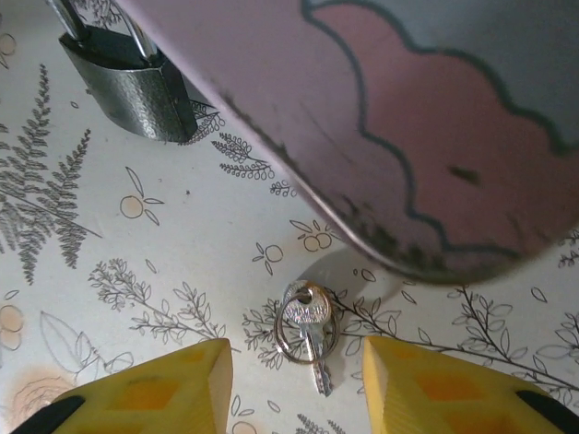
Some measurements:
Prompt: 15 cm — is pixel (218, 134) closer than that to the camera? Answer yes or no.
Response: yes

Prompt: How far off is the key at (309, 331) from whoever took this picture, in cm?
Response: 11.6

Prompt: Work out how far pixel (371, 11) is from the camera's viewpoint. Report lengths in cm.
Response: 3.7

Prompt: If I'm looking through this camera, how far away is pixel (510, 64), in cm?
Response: 3.5

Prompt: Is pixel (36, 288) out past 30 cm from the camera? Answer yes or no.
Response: no

